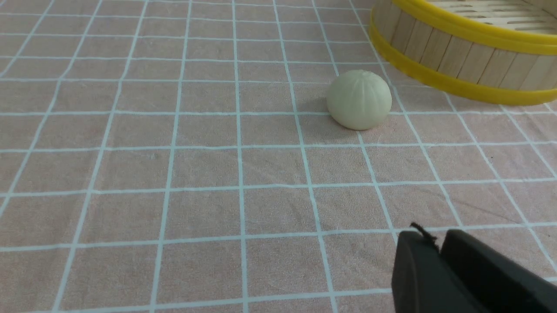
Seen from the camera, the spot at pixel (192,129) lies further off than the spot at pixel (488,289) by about 21 cm.
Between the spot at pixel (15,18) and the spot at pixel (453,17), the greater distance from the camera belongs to the spot at pixel (15,18).
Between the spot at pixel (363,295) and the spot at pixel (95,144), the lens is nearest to the spot at pixel (363,295).
